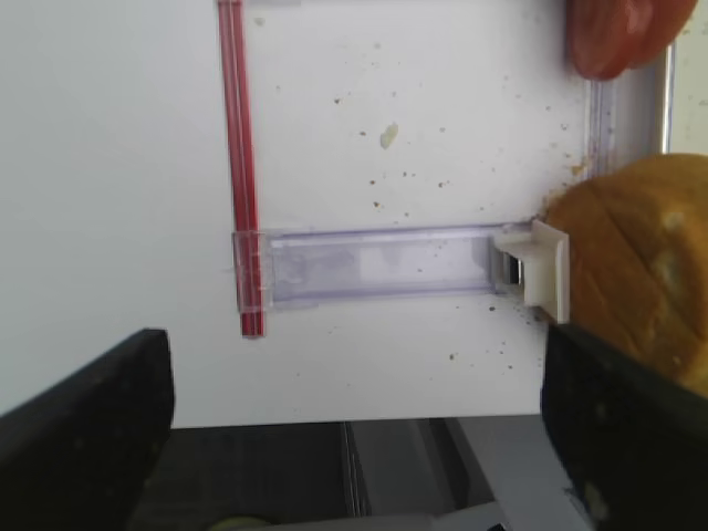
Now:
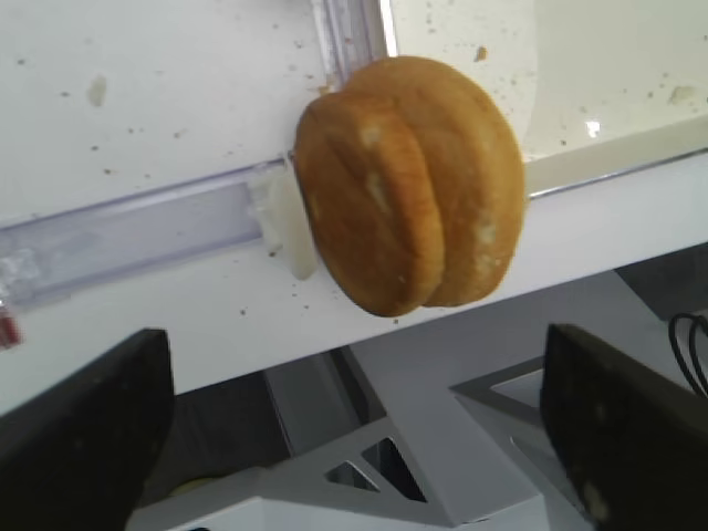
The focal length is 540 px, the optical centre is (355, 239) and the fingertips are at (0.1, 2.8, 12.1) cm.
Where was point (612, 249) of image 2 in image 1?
out of view
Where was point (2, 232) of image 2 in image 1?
[283, 237]
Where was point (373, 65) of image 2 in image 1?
[662, 157]
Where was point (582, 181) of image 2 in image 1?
out of view
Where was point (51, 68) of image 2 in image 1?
[358, 110]
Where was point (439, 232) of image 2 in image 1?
out of view
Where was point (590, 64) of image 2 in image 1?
out of view
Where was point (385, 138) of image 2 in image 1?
[691, 225]
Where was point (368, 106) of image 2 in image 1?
[668, 193]
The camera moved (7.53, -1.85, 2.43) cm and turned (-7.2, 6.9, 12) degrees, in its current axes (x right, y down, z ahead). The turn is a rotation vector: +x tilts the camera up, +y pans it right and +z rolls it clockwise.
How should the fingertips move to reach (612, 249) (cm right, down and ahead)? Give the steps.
In image 1: out of view, so can't triangulate
Depth: about 28.8 cm
Right of the camera = (x - centre x) * depth / focal length = (612 - 355) * 28.8 / 540 = 13.7 cm
Down from the camera = (y - centre y) * depth / focal length = (249 - 239) * 28.8 / 540 = 0.5 cm
Offset = (right, down, depth) - fingertips = (13.7, 0.5, 28.8) - (0.1, 2.8, 12.1) = (13.6, -2.3, 16.7) cm
Between the fingers? no
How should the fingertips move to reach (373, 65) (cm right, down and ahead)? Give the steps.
In image 1: (662, 157)
Lens distortion: small
Without the rotation = (662, 157) rotated by (7.2, -6.9, -12) degrees = (560, 38)
Shift in x = 560 - 373 = 187 px
Pixels from centre = 560 - 355 = 205 px
Depth = (focal length * move right - pixels from centre * move ahead) / shift = (540 * 7.53 - 205 * 2.43) / 187 = (4066.2 - 498.15) / 187 = 3568.05 / 187 = 19.1 cm
Right of the camera = (x - centre x) * depth / focal length = (373 - 355) * 19.1 / 540 = 0.6 cm
Down from the camera = (y - centre y) * depth / focal length = (65 - 239) * 19.1 / 540 = -6.2 cm
Offset = (right, down, depth) - fingertips = (0.6, -6.2, 19.1) - (0.1, 2.8, 12.1) = (0.5, -9.0, 7.0) cm
Between the fingers? no
